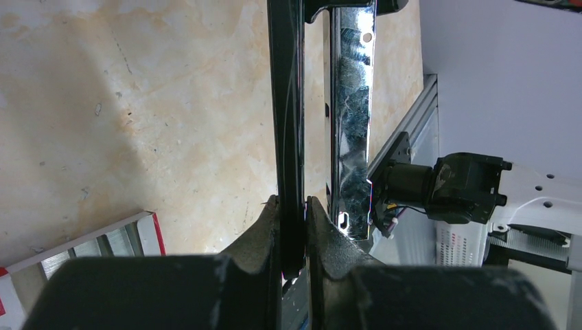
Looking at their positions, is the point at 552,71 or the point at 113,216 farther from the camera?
the point at 552,71

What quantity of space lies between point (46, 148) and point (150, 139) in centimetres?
4.9

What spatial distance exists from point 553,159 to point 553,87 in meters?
0.16

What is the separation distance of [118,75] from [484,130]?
2.323 ft

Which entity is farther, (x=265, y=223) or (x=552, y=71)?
(x=552, y=71)

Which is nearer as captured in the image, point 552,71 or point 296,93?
point 296,93

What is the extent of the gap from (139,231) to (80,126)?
6.3 cm

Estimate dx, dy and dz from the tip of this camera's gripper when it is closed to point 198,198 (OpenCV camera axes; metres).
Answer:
(-0.067, 0.004, 0.054)

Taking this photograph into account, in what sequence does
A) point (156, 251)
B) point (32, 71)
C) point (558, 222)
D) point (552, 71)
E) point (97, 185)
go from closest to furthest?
1. point (32, 71)
2. point (97, 185)
3. point (156, 251)
4. point (558, 222)
5. point (552, 71)

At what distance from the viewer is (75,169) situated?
14.5cm

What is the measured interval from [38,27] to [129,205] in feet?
0.31

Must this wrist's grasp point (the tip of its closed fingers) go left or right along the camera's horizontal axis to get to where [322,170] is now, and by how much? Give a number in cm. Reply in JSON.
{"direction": "right", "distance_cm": 2.8}

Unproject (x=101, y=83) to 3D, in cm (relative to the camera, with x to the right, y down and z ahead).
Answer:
(-9.9, -4.1, 14.9)

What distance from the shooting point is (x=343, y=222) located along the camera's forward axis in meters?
0.13

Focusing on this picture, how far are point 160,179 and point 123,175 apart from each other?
0.85 inches

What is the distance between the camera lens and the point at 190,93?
0.618 feet

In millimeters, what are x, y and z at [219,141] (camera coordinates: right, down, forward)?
(-55, -17, 211)

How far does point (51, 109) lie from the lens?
0.440 ft

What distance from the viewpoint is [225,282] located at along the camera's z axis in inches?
1.53

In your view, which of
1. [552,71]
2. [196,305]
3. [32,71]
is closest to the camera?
[196,305]

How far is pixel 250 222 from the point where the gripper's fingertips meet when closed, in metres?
0.11

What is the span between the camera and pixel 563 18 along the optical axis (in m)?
0.47

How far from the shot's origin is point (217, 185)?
0.21m

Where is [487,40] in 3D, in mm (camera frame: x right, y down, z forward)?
(357, -231, 546)

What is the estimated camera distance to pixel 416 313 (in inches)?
1.17

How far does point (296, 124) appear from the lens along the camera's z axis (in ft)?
0.30

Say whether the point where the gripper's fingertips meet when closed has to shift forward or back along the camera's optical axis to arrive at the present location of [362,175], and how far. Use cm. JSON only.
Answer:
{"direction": "back", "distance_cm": 3.1}
